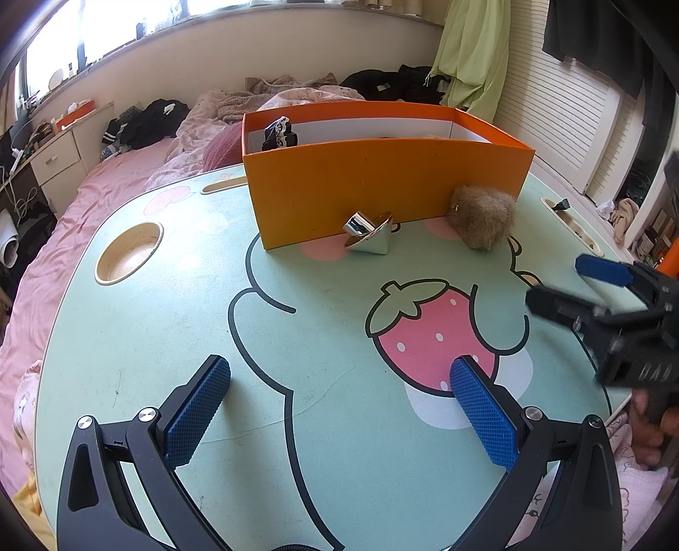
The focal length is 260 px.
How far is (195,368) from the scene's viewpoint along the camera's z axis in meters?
0.11

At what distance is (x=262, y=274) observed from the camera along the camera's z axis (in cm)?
15.6

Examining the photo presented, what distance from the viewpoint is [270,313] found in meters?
0.14

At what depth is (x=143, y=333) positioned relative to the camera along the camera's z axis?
0.13m

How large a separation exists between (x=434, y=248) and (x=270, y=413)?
0.14 m

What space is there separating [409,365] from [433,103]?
1.35 metres

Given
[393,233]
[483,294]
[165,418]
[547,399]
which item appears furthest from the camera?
[393,233]

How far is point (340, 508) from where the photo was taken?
76 mm

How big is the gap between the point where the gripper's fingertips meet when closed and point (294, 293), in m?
0.04

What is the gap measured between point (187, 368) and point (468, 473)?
0.14 metres

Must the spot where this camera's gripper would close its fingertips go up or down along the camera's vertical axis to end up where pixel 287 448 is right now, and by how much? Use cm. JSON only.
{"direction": "down", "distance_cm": 3.4}

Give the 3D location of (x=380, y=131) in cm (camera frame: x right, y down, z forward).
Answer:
(4.7, -16.5, 24.3)

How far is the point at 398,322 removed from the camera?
0.13 meters

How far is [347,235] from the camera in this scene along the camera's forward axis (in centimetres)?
17.9

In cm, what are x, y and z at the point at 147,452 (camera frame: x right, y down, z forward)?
(-5.1, 4.5, 4.5)

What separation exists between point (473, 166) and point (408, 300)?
11.6 centimetres

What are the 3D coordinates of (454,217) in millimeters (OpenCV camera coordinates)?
(88, -51, 178)

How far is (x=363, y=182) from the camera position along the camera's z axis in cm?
15.0

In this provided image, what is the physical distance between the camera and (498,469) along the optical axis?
79mm

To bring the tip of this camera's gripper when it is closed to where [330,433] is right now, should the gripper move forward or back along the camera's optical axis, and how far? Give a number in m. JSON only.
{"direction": "back", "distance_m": 0.033}

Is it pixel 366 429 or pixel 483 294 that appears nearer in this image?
pixel 366 429

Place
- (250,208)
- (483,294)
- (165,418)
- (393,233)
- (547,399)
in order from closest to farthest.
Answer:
(165,418), (547,399), (483,294), (393,233), (250,208)

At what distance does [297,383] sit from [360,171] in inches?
4.72

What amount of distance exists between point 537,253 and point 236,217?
25.4 cm

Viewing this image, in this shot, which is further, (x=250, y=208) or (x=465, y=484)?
(x=250, y=208)

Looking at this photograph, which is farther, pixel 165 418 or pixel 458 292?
pixel 458 292

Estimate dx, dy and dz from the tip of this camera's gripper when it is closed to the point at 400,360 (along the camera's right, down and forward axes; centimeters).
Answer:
(3.1, 0.2, -1.1)
